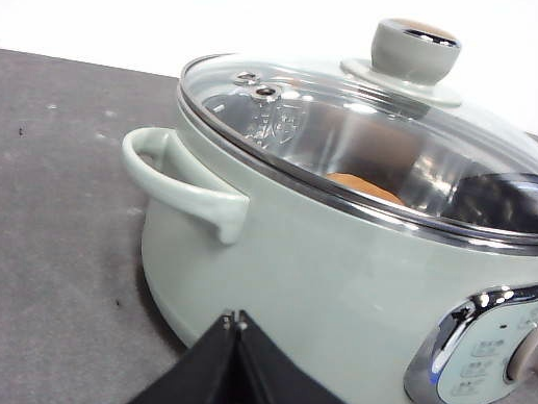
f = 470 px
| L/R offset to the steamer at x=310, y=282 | right 3.2 centimetres |
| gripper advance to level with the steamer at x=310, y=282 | 6.6 centimetres |
